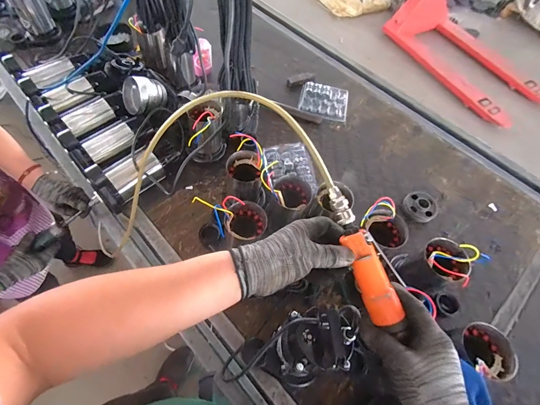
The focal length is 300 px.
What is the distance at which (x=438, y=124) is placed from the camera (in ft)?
3.630

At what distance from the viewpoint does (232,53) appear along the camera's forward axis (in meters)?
0.499

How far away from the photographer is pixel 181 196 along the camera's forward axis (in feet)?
2.761

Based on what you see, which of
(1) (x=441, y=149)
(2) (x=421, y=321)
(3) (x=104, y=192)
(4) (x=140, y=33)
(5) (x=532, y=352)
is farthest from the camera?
(1) (x=441, y=149)

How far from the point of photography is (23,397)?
0.277 meters

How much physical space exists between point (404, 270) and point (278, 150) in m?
0.470

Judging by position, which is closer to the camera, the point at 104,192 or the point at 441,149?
the point at 104,192

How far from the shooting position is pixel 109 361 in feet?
1.030

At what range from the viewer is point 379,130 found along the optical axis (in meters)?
1.056

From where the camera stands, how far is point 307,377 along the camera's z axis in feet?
2.035

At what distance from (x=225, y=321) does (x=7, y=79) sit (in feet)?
3.785

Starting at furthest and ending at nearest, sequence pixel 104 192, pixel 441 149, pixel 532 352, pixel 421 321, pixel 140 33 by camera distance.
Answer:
pixel 441 149, pixel 140 33, pixel 532 352, pixel 104 192, pixel 421 321

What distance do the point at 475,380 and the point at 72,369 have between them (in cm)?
58.4

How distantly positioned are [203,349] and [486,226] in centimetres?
84.6

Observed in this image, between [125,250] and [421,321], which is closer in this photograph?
[421,321]

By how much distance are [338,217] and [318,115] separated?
0.724 m

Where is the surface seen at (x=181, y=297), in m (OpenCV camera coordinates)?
(-0.101, 0.106, 0.338)

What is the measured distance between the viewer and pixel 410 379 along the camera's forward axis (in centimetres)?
33.4

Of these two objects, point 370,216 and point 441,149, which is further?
point 441,149

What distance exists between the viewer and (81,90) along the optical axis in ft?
2.868

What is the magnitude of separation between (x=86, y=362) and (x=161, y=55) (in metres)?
0.955

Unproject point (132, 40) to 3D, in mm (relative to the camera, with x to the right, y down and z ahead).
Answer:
(-532, -625, 1095)

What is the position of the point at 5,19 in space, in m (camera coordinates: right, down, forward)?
(-1.038, -0.719, 1.076)
